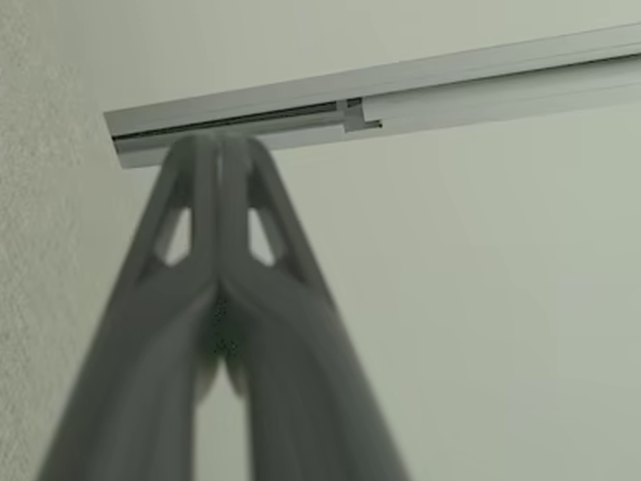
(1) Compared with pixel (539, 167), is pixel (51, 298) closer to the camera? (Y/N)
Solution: Y
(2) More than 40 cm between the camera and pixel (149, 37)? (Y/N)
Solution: Y
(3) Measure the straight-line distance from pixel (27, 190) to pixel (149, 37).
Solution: Around 42.7 cm
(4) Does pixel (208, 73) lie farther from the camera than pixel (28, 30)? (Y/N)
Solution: Y
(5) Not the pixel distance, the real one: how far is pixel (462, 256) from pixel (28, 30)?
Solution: Around 59.7 cm
